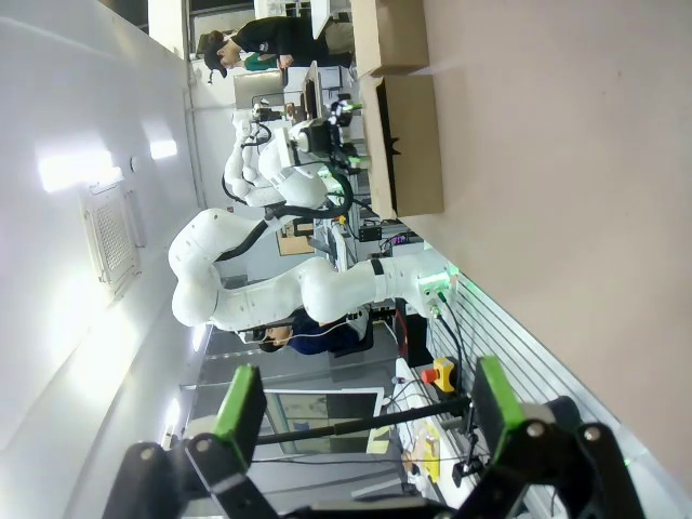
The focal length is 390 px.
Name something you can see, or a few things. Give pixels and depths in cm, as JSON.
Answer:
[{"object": "box", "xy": [409, 141], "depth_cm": 63.4}]

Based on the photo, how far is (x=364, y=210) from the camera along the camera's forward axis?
8.838 feet

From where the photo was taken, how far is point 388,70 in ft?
2.05

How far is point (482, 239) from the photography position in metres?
0.53

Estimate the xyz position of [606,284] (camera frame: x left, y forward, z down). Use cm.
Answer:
(-23.4, 29.6, 1.7)

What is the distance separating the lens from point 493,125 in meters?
0.44

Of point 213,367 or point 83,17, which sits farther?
point 213,367

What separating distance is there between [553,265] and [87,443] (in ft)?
8.78

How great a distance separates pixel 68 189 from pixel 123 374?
4.790 ft

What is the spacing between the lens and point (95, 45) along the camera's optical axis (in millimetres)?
2437

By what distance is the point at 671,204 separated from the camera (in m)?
0.21

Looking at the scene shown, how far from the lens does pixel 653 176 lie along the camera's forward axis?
222mm

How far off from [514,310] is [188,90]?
6476 millimetres

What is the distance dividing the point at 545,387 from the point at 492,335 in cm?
20.4

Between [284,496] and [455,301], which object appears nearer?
[455,301]

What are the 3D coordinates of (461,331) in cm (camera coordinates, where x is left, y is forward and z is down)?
(-29.4, 95.8, 16.6)

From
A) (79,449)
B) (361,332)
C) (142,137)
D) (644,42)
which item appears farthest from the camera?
(142,137)

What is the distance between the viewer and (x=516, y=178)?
420 mm
